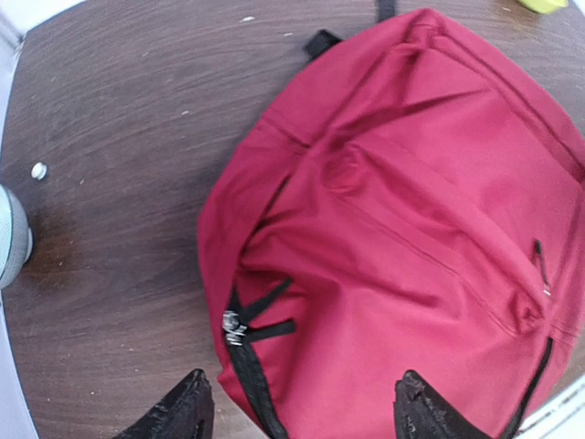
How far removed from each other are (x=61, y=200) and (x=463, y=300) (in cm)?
38.6

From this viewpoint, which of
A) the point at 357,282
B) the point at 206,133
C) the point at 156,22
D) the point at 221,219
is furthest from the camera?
the point at 156,22

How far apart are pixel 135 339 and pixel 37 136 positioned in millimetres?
273

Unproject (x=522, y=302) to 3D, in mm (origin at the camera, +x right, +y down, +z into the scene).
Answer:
(189, 62, 211)

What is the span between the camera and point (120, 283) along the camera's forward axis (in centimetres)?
24.7

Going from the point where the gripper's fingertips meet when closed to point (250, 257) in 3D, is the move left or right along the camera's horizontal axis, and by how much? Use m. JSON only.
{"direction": "left", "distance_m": 0.038}

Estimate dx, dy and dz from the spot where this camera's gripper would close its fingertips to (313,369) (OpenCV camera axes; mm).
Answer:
(7, 37, 92)

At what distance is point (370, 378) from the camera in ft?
0.619

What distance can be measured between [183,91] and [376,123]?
0.195 m

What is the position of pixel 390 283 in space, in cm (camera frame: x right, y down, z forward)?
(6.3, 3.8, 20.8)

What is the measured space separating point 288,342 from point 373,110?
0.205m

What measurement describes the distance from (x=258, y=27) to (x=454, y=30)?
0.212 m

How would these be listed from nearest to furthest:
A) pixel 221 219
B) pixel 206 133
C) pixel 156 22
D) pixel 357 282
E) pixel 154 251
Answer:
1. pixel 357 282
2. pixel 221 219
3. pixel 154 251
4. pixel 206 133
5. pixel 156 22

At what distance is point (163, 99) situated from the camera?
27.9 centimetres

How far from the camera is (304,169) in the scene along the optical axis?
0.754 ft

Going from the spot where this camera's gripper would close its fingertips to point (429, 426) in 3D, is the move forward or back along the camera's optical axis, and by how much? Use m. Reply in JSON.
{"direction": "back", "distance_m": 0.028}

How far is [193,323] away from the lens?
24.4 centimetres

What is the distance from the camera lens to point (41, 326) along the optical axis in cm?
23.3

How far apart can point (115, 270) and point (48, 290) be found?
93 millimetres

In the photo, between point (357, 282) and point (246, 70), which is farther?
point (246, 70)

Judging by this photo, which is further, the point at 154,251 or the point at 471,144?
the point at 154,251

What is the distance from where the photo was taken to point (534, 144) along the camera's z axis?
23.6 centimetres

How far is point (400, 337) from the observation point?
0.194 metres

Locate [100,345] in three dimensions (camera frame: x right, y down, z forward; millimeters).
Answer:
(-190, 110, 236)

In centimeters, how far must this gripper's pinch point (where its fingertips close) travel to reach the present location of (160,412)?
4.7

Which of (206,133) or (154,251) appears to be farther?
(206,133)

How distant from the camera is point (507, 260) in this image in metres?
0.198
